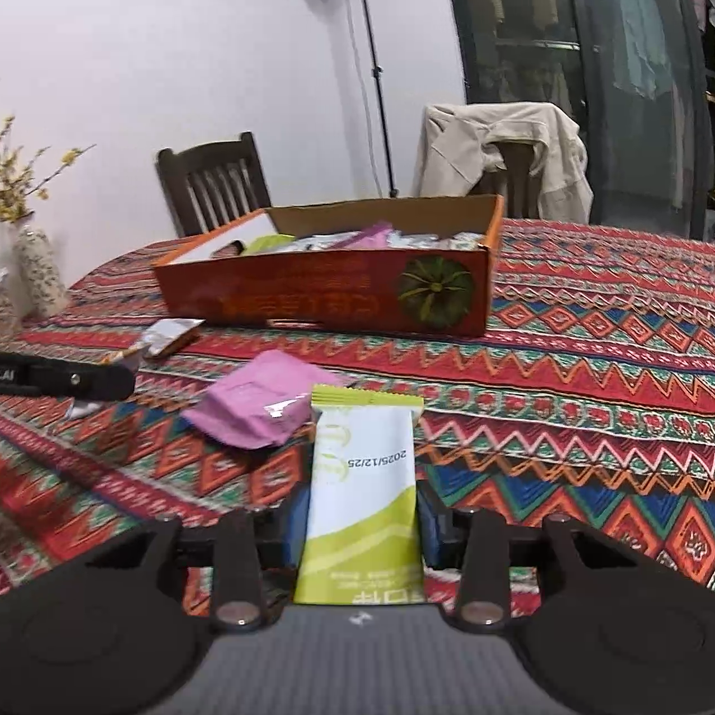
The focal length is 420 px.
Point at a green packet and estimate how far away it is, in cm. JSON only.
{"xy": [362, 545], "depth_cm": 11.1}
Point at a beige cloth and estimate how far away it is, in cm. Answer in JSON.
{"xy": [459, 151], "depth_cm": 108.0}
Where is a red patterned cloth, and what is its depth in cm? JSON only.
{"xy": [627, 393], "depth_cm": 22.5}
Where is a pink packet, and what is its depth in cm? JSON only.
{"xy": [253, 409], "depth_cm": 23.1}
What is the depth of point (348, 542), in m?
0.112
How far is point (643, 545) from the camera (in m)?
0.144
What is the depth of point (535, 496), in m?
0.179
